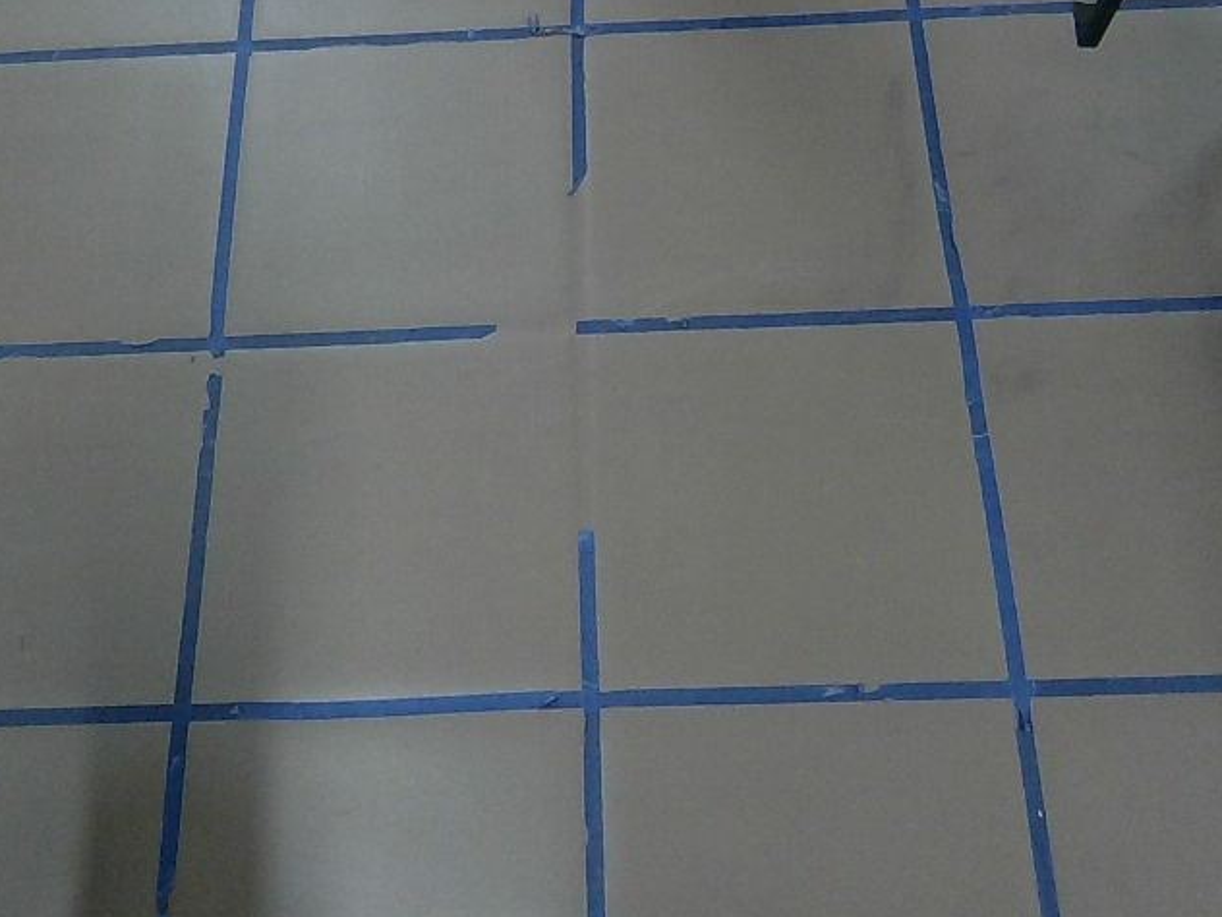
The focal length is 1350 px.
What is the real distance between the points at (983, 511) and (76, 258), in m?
0.621
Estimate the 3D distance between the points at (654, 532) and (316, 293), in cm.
27.9
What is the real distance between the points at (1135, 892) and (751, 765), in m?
0.214
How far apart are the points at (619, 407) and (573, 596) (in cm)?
12.7
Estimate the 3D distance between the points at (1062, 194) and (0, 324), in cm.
71.8
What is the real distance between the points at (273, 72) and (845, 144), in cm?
41.3
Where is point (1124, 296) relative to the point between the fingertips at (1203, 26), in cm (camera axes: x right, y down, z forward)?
10.8, 9.5, 33.1
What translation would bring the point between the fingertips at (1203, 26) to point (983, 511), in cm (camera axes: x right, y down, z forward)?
0.2, 22.7, 28.2
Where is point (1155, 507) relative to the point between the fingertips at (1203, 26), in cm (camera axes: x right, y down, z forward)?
10.3, 22.4, 27.5
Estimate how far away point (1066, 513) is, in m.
0.817
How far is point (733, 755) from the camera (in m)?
0.771
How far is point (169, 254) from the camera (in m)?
0.923
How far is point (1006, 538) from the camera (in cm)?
81.1
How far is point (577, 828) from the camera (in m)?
0.757
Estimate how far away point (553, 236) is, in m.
0.912
